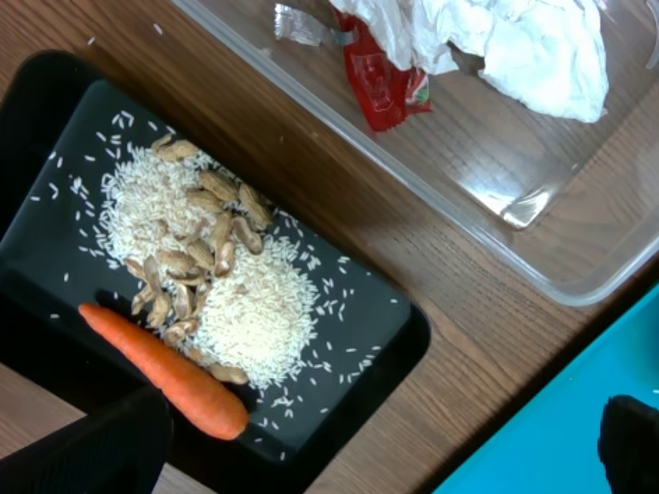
Suppose the red wrapper gets carried past the carrot to its far side. Would it go left or right across the image? left
If this photo were printed on thin paper and held up to a light, would the red wrapper look to the left or right of the carrot when seen from the back? left
If the photo is revealed on screen with an upward wipe, which of the red wrapper or the carrot shows up first? the carrot
